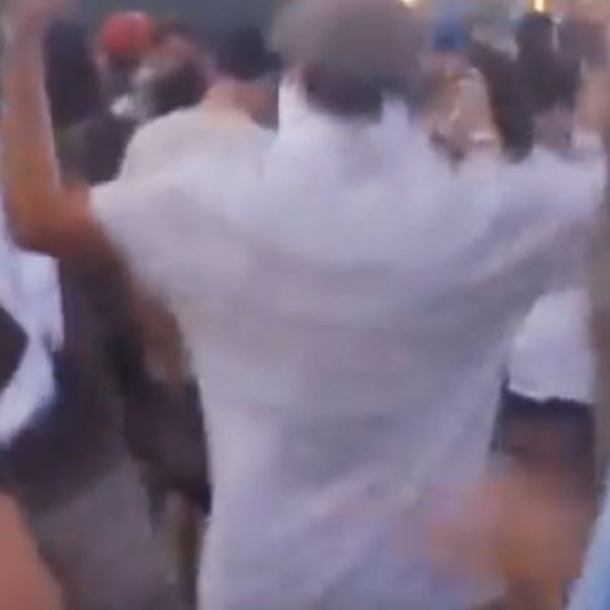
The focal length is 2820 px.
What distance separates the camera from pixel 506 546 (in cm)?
276

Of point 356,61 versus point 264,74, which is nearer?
point 356,61

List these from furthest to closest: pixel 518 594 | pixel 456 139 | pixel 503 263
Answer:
pixel 456 139 > pixel 503 263 > pixel 518 594

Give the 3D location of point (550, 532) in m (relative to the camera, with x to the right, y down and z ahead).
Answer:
(0.24, 0.22, 2.75)

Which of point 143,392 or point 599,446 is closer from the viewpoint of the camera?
point 599,446

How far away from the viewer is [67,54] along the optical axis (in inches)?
240

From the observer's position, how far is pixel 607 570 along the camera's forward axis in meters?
2.37

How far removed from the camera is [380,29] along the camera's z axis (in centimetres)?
414

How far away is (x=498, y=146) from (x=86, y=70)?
1.41 m

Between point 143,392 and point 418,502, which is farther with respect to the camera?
point 143,392

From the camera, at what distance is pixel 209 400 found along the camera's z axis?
4124mm

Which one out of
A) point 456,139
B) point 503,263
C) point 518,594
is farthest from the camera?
point 456,139

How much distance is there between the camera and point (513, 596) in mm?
3132

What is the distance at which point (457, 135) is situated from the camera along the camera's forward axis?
4996 mm

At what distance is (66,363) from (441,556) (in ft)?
6.63

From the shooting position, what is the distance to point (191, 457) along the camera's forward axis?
542cm

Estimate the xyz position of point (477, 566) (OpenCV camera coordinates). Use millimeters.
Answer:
(175, 265, 2859)

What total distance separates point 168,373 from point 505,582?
7.67 feet

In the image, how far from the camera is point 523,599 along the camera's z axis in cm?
307

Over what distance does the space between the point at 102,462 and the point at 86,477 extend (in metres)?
0.06

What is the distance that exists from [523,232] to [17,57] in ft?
2.59

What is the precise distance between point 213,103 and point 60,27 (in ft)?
4.49

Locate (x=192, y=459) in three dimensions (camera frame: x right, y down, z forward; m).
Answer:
(-0.22, 0.30, 5.42)
